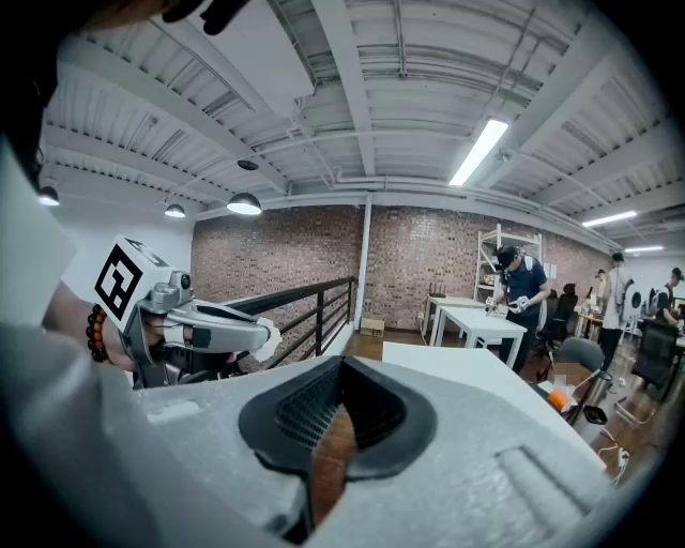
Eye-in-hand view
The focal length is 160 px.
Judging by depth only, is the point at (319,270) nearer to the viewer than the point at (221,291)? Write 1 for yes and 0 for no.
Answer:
1
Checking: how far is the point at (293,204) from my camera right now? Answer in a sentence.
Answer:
The camera sees the point at (293,204) at a depth of 3.20 meters.
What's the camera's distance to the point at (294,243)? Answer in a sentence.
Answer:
The distance between the lens and the point at (294,243) is 3.27 meters.
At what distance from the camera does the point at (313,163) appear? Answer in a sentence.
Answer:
From the viewpoint of this photo, the point at (313,163) is 2.26 meters away.
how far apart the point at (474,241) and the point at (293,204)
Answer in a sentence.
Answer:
A string stretched from the point at (474,241) to the point at (293,204) would measure 3.69 meters.
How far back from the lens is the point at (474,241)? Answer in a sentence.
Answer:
The distance from the camera to the point at (474,241) comes out to 2.54 meters.
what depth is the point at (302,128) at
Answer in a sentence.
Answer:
The image puts the point at (302,128) at a depth of 1.47 meters.
